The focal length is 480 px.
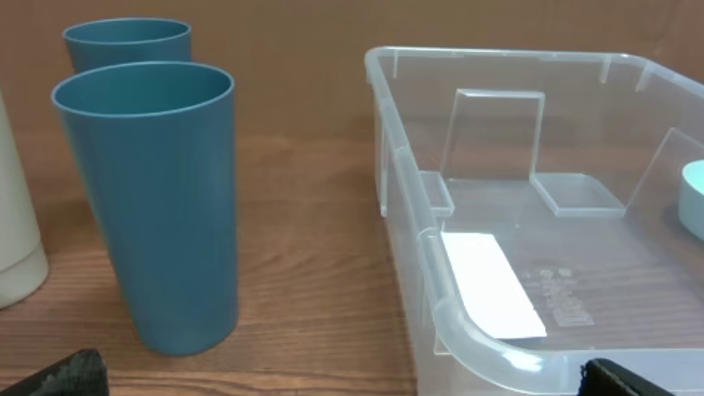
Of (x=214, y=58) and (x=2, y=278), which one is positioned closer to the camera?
(x=2, y=278)

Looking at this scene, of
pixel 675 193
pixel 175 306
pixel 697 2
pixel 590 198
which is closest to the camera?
pixel 175 306

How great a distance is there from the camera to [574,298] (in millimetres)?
359

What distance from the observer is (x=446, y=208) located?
0.460 meters

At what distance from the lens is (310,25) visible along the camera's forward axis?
547 millimetres

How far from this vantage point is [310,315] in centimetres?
33.9

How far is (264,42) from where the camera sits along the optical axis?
0.555 m

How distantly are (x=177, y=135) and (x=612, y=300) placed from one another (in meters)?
0.327

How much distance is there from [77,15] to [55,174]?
18.3 cm

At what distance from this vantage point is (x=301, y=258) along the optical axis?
0.395 meters

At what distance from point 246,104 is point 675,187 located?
0.458 m

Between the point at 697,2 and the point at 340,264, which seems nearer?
the point at 340,264

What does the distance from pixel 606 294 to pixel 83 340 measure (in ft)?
1.233

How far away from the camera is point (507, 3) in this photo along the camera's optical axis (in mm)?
538

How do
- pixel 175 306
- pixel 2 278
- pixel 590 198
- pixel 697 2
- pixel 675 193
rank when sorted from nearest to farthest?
pixel 175 306 → pixel 2 278 → pixel 675 193 → pixel 590 198 → pixel 697 2

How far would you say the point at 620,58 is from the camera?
0.436 meters

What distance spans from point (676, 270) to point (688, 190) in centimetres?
6.7

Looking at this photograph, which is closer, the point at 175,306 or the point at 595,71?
the point at 175,306

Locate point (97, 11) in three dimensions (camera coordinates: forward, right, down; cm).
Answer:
(53.5, -28.5, -20.9)

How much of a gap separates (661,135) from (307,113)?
1.236 feet

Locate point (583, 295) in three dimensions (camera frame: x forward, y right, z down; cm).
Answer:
(36.3, 17.5, 7.4)

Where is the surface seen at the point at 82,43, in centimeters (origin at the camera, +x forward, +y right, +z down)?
(32.4, -18.3, -10.4)

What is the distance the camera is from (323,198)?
481 millimetres
